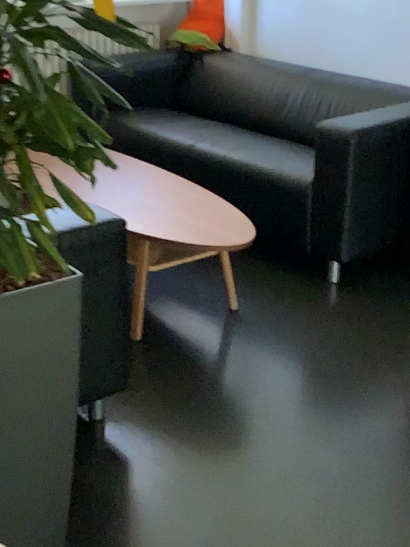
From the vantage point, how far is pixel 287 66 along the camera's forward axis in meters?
4.90

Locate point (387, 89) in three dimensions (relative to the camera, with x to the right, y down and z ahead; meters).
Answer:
(0.85, -0.86, 4.43)

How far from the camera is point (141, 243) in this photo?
3171mm

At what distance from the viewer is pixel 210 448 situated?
274 centimetres

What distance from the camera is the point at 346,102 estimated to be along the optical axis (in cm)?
414

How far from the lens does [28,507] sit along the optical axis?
2.12 meters

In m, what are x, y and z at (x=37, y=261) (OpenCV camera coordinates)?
(-0.32, -0.02, 1.85)

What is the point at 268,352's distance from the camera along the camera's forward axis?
328 centimetres

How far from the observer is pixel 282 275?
389cm

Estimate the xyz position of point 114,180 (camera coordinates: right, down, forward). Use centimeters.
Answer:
(-34, -35, 365)

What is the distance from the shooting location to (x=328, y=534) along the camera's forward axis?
2388 mm

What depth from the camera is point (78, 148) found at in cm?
182
